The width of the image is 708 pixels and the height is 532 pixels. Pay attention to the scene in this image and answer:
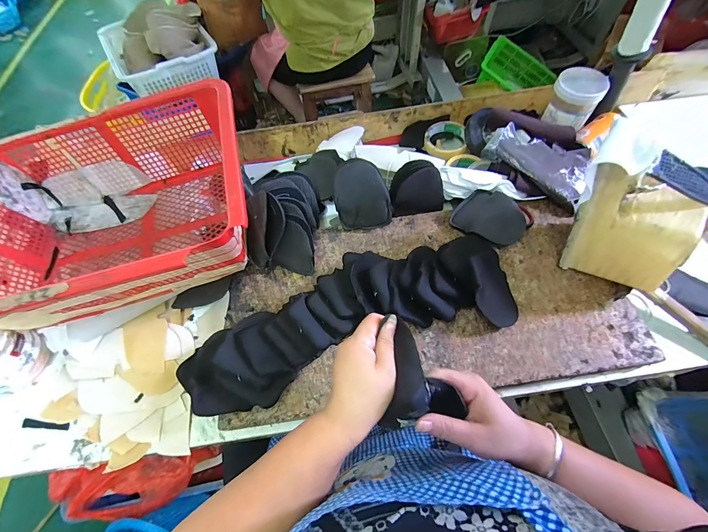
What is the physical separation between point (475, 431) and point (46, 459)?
1.790 feet

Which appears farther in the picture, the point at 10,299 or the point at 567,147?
the point at 567,147

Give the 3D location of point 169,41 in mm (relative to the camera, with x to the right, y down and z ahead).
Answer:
(-692, -840, 1185)

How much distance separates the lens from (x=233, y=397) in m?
0.37

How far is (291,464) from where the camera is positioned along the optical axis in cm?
27.3

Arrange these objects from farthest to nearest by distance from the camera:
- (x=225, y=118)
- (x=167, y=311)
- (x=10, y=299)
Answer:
(x=167, y=311) → (x=225, y=118) → (x=10, y=299)

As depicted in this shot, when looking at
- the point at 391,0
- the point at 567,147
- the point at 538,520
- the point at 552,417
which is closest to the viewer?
the point at 538,520

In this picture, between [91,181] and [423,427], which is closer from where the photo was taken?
[423,427]

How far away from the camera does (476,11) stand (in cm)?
153.7

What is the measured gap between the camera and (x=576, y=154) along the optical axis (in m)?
0.57

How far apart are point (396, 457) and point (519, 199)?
44.6 centimetres

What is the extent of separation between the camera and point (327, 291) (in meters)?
0.43

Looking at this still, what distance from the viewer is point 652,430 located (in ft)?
2.41

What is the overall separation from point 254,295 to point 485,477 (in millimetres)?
374

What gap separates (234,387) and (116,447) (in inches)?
8.04

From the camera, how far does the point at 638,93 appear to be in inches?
26.92

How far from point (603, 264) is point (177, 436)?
625 mm

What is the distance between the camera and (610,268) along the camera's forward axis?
434 mm

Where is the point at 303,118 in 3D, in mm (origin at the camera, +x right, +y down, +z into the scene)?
(-271, -794, 1699)

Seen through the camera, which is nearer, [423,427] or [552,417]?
[423,427]

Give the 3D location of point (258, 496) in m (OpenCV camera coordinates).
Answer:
(-0.080, 0.193, 0.264)

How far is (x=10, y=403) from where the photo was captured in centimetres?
45.0

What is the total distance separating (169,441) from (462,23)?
207.6 cm
